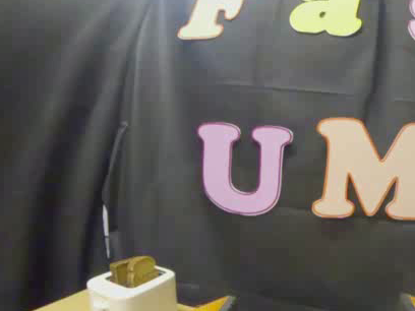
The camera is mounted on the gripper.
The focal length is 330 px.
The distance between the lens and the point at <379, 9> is 89 cm.
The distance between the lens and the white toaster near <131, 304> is 61 cm.
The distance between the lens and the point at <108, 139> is 124 cm.
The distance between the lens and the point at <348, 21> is 95 cm.
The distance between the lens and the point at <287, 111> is 98 cm.
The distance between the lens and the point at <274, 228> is 94 cm.
